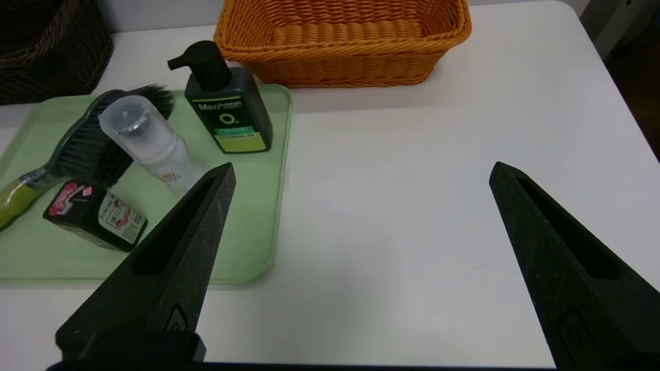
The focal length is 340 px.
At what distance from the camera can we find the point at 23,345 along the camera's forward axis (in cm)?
32.1

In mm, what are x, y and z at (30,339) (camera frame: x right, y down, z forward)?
(-293, 148, 322)

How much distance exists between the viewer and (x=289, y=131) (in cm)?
42.1

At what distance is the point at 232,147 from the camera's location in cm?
39.5

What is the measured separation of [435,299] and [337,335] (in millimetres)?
94

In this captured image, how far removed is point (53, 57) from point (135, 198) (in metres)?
0.219

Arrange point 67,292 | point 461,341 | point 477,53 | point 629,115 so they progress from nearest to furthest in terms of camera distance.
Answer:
point 461,341 < point 67,292 < point 629,115 < point 477,53

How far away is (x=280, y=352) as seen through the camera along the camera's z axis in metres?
0.294

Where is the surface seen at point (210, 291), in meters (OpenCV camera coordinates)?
(-0.121, 0.102, 0.328)

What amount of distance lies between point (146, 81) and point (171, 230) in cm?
50.7

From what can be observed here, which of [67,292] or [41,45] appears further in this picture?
[41,45]

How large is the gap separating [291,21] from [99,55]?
0.303 metres

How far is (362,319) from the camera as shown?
30.1cm

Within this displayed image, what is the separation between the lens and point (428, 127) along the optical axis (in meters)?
0.403

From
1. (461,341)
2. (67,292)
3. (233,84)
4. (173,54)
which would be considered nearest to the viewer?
(461,341)

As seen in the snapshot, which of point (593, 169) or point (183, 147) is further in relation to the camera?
point (593, 169)

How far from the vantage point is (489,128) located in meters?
0.393

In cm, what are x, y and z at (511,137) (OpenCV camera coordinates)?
(20.5, -5.7, 38.3)

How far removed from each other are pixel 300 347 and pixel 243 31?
0.389 metres

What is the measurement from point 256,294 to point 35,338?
21.9 cm

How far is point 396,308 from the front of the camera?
0.303 meters

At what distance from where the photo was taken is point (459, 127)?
398mm
